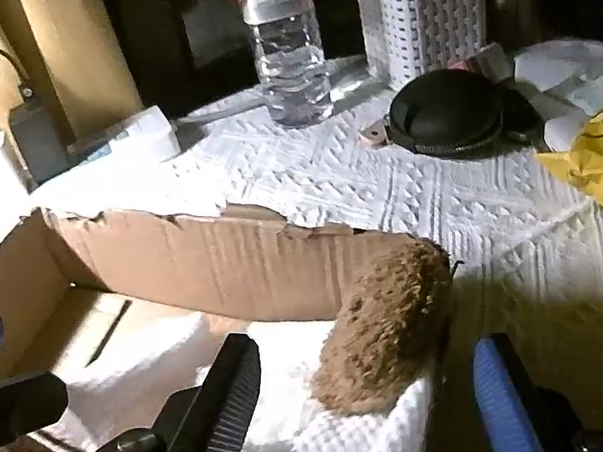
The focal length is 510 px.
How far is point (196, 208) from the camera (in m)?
0.373
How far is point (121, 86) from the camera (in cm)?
44.2
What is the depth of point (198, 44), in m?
0.534
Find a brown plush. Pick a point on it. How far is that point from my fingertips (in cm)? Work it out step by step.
Where the fingertips would meet: pixel (372, 350), depth ≈ 12.9 cm
Brown plush: pixel (380, 342), depth ≈ 16.5 cm
Forward = object depth - fingertip depth = 16.5 - 12.9 = 3.6 cm
Right of the fingertips ≈ 0.3 cm
Down from the fingertips ≈ 0.7 cm
Distance = √(forward² + right² + down²) = √(3.6² + 0.3² + 0.7²) = 3.7 cm
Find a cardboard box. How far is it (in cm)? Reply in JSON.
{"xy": [71, 287], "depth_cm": 30.9}
